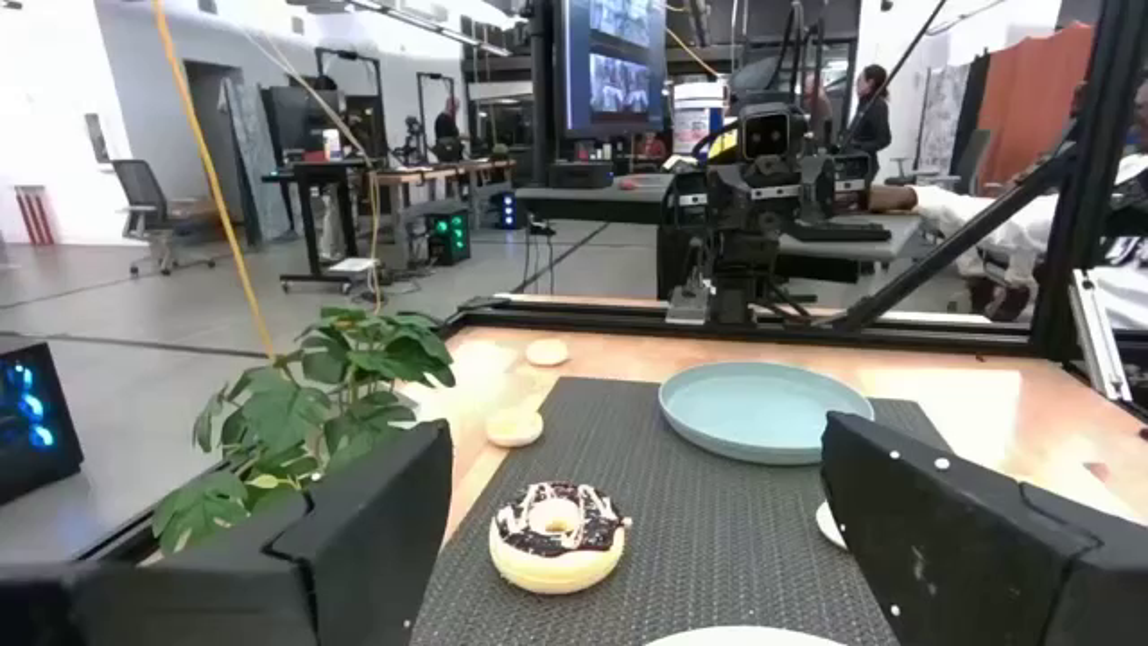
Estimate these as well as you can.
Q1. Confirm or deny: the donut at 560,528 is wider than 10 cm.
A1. Nope

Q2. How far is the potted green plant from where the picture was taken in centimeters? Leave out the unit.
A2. 35.9

